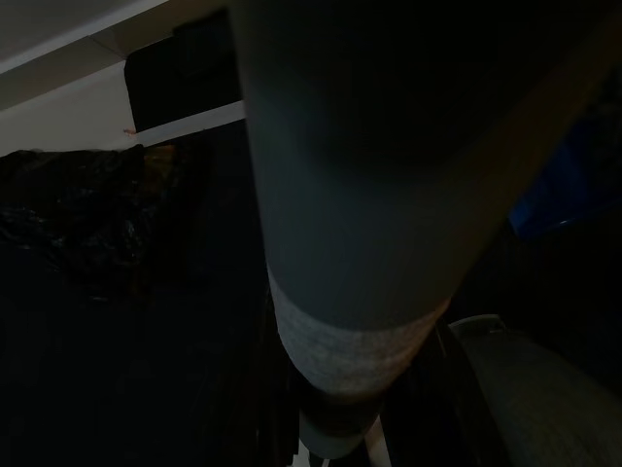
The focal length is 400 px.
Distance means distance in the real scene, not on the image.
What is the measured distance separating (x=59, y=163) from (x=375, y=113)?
76.8cm

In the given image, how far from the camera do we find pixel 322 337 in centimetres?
5.6

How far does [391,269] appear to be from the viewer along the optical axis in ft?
0.159

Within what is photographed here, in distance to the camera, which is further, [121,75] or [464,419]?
[121,75]

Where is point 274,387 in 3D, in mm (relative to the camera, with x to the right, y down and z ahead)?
(-6, 25, 63)

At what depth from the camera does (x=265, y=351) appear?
6.6cm

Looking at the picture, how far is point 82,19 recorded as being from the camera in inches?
23.30

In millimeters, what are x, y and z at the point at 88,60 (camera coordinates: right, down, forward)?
(-381, -293, 669)

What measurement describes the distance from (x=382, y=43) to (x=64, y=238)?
73.7 cm

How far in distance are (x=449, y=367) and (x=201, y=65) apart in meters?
0.663

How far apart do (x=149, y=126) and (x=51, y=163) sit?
0.178 meters

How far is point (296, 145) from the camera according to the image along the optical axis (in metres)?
0.043

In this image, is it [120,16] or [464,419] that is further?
[120,16]

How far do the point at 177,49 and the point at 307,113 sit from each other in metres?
0.704

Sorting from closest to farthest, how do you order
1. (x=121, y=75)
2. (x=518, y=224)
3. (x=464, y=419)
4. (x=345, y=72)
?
(x=345, y=72)
(x=464, y=419)
(x=518, y=224)
(x=121, y=75)

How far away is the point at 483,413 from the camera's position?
0.063m

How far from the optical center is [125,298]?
0.699 metres

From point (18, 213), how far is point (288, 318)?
0.746 metres

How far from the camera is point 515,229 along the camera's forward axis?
55.4 cm

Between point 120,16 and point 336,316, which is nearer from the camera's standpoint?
point 336,316

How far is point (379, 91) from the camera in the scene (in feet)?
0.122

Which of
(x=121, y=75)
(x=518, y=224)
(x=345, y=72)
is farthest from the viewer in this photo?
(x=121, y=75)

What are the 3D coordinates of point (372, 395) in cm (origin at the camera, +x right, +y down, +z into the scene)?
(1.1, 2.9, 7.0)
